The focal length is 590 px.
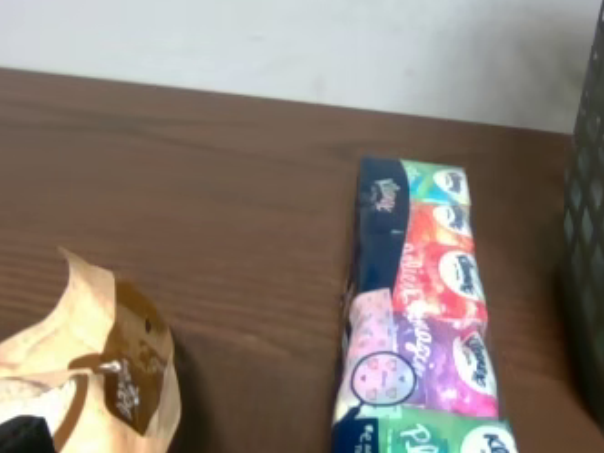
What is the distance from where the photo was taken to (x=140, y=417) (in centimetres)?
24.7

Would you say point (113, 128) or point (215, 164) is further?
point (113, 128)

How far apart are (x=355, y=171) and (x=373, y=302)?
24.6cm

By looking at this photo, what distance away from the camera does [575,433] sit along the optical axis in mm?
293

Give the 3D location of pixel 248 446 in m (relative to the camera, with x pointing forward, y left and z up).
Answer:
(0.279, 0.025, -0.104)

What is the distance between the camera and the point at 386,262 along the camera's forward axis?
0.985ft

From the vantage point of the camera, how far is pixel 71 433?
0.227 m

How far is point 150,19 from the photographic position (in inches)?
23.76

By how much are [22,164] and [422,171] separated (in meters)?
0.317

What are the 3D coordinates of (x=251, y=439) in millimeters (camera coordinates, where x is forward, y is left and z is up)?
(282, 24, -102)

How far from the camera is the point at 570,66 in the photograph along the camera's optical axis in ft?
1.852

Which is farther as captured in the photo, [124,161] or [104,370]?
[124,161]

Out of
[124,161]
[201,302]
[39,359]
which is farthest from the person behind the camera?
[124,161]

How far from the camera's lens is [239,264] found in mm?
392

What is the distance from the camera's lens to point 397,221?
33.3 centimetres

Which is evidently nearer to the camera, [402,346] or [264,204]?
[402,346]

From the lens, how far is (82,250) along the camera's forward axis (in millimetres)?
397

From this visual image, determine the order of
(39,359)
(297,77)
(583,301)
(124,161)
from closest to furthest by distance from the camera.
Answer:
(39,359), (583,301), (124,161), (297,77)

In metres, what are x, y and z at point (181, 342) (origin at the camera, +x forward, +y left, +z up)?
(0.332, 0.067, -0.065)

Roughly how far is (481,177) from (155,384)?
0.356 m

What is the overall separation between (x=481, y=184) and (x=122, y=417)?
0.363 metres

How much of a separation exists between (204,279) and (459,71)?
1.163 ft

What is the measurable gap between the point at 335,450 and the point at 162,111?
0.439 meters
